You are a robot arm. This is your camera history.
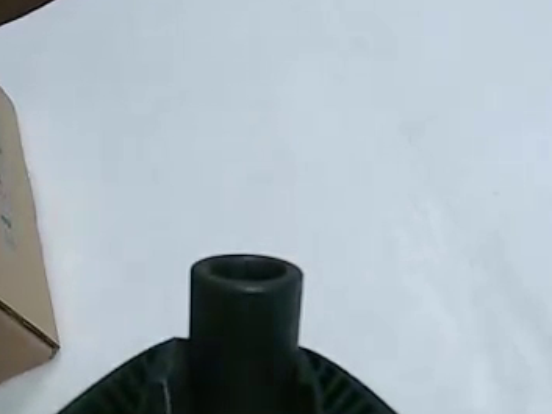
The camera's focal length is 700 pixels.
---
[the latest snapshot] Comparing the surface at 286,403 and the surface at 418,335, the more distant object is the surface at 418,335.
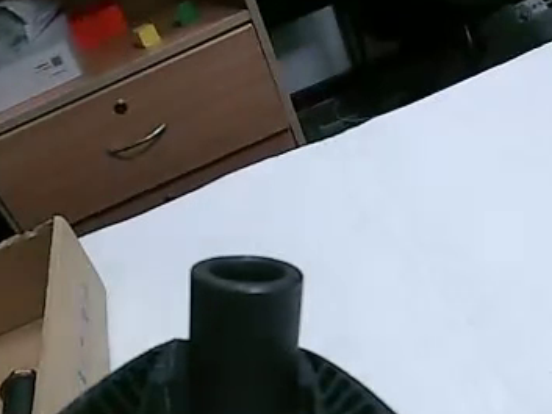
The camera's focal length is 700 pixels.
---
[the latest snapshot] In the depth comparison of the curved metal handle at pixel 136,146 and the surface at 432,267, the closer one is the surface at 432,267.
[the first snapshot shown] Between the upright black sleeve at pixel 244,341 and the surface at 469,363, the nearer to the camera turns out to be the upright black sleeve at pixel 244,341.
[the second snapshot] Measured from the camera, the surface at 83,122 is 115.8 centimeters away.
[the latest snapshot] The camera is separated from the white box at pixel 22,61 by 117.7 centimeters.
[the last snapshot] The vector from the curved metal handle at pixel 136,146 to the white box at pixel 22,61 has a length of 22.8 centimeters.
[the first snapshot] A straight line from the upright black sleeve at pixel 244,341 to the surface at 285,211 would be 15.4 centimeters long.
